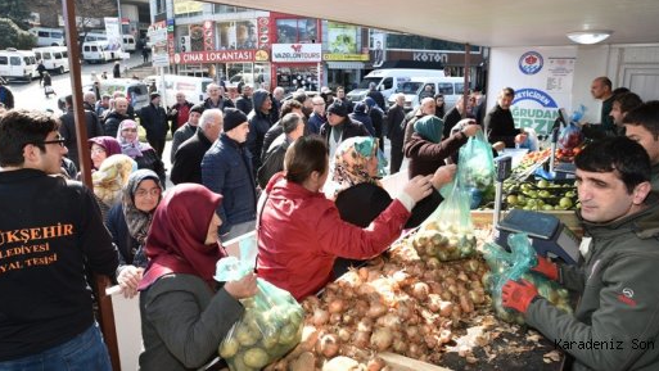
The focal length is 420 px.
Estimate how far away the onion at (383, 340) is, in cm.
177.6
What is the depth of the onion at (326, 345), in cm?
174.3
